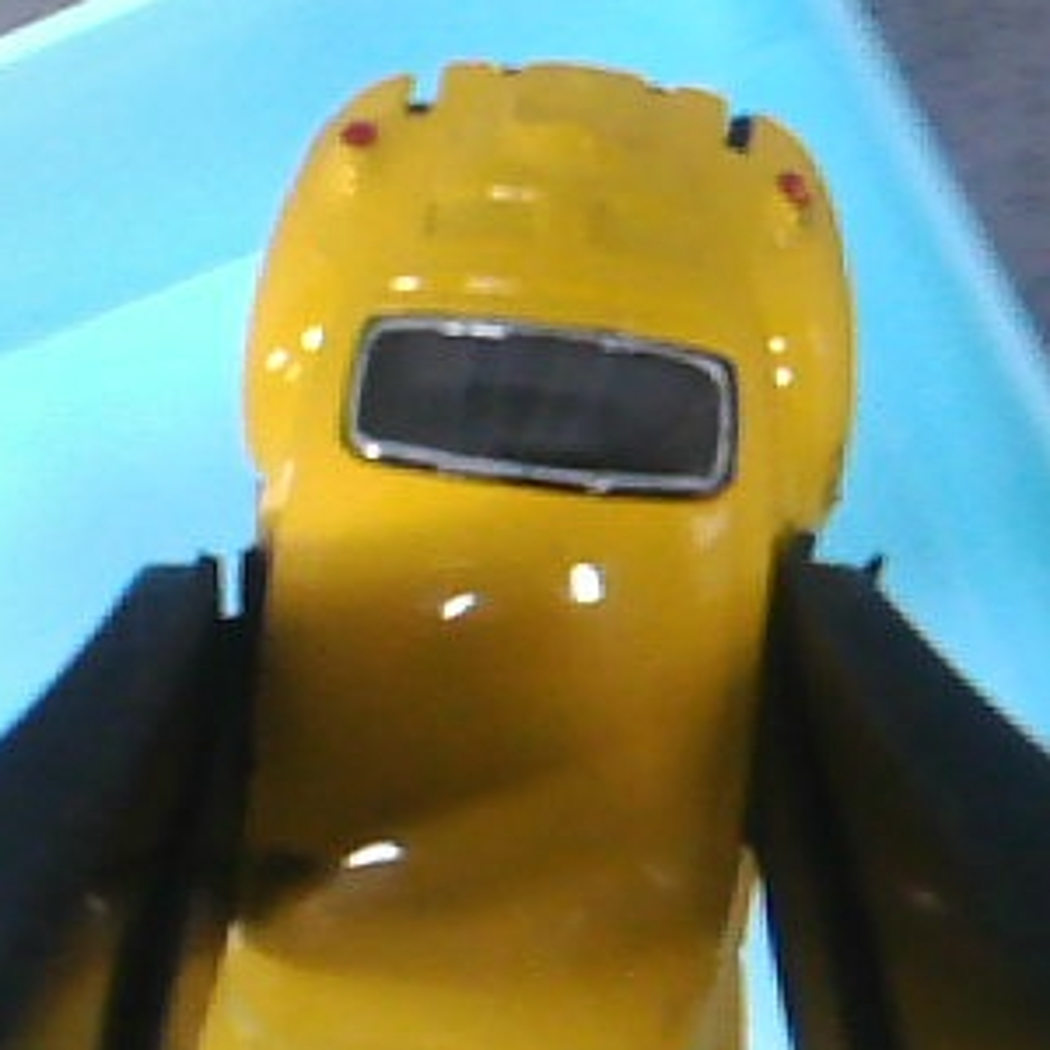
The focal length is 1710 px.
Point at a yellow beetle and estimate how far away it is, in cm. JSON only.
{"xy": [551, 351], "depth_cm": 11.4}
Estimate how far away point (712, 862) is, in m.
0.113
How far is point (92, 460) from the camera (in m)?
0.340
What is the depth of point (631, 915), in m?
0.111
